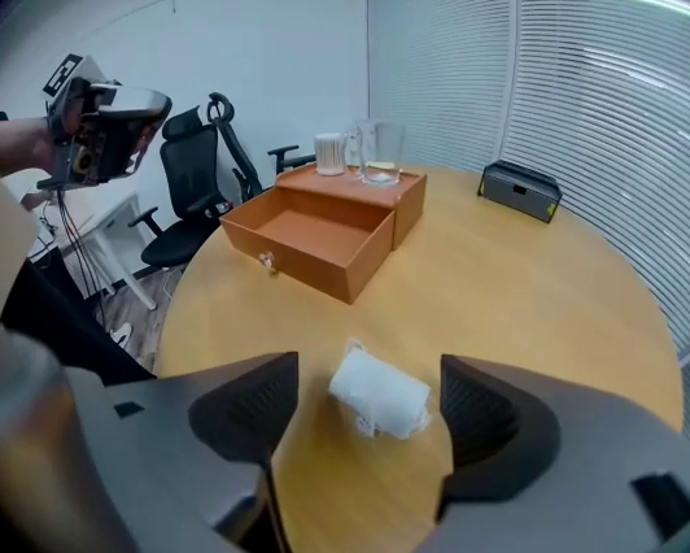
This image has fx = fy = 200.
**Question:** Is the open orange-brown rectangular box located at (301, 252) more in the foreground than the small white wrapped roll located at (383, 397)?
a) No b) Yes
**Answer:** a

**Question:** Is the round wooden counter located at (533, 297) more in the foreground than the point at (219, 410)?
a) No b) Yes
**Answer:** a

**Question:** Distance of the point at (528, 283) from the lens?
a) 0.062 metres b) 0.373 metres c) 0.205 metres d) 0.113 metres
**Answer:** c

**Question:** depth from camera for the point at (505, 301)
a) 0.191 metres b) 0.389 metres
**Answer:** a

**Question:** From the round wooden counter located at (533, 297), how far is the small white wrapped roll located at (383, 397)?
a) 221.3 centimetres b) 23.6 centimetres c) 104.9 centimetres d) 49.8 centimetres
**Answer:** b

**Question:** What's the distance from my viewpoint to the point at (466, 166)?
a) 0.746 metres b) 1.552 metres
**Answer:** a

